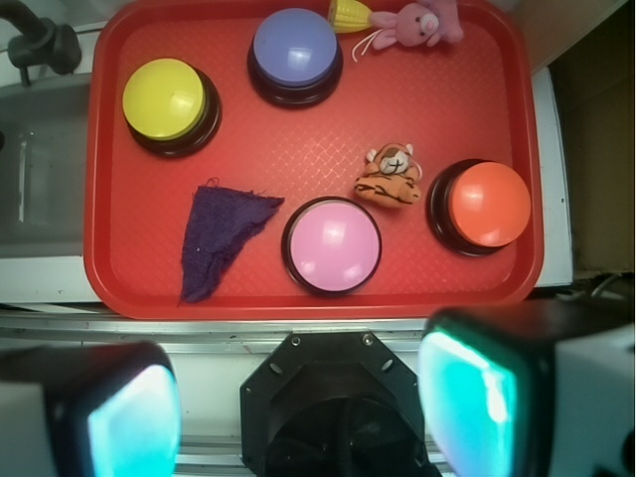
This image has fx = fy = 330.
> nearer the camera? the red tray at x=447, y=109 or the pink button at x=332, y=245
pink button
> Estimate how far the yellow button at x=163, y=99 lies from the tiger plush at x=390, y=177 in the physical scene. Use centimeters. Number only.
19.6
> Depth estimate for the tiger plush at x=390, y=177, please. Use centimeters. Number only.
27.0
> Give an estimate of the distance between the orange button at x=488, y=204 and the dark blue cloth at x=219, y=239. Use centimeters. Number only.
22.2
> Find the distance between the dark blue cloth at x=219, y=239 and the camera. Use centimeters. Number only.
26.9
> How far is the pink bunny at x=418, y=23 from where the picture was taken (centimeters)? Number only.
28.5
